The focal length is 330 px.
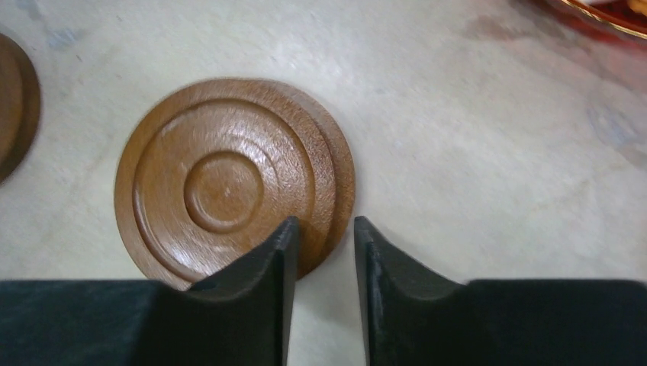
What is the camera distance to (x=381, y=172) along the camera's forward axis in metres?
0.17

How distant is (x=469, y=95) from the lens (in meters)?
0.17

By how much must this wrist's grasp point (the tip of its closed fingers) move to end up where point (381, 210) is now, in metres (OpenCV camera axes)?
(0.028, -0.004, 0.021)

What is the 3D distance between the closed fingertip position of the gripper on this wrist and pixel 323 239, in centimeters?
1.2

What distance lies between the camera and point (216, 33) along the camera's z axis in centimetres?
18.7

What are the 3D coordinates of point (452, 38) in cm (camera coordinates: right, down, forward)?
(6.4, -7.9, 17.2)

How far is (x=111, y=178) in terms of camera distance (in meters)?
0.19

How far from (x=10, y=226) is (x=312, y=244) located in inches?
7.19

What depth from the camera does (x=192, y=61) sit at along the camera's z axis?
0.615 ft

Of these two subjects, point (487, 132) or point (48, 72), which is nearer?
point (487, 132)

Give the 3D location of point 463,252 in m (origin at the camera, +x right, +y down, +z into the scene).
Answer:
(0.067, 0.032, 0.165)

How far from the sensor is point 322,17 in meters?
0.18

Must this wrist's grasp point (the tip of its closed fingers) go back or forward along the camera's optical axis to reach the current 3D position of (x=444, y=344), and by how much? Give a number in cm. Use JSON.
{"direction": "back", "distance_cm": 10.8}

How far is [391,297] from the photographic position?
2.55 inches

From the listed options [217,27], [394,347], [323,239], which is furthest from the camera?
[217,27]

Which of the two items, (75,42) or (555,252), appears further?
(75,42)

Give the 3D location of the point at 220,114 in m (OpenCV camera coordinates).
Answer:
(-0.053, -0.036, 0.162)

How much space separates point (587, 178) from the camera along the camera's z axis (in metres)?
0.16

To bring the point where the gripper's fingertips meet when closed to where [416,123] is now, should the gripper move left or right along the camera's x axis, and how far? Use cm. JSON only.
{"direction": "right", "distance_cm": 4.6}

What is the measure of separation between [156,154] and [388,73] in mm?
126

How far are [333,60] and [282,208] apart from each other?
8.5cm

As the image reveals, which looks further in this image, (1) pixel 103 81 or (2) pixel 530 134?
(1) pixel 103 81

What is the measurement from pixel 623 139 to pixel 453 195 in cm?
8.6

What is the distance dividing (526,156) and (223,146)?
0.494 feet

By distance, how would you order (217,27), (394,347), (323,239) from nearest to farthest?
1. (394,347)
2. (323,239)
3. (217,27)

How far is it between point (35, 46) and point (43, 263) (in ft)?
0.43

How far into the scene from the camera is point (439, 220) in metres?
0.17
